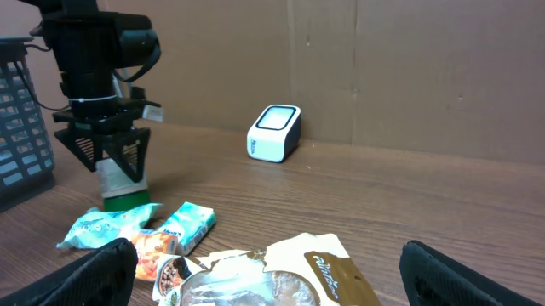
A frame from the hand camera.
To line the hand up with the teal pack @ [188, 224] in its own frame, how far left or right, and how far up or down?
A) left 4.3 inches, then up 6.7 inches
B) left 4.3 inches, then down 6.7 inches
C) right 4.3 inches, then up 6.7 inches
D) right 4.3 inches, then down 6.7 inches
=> B) left 4.3 inches, then down 6.7 inches
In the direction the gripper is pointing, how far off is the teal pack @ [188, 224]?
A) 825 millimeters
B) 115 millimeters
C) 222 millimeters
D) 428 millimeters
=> C) 222 millimeters
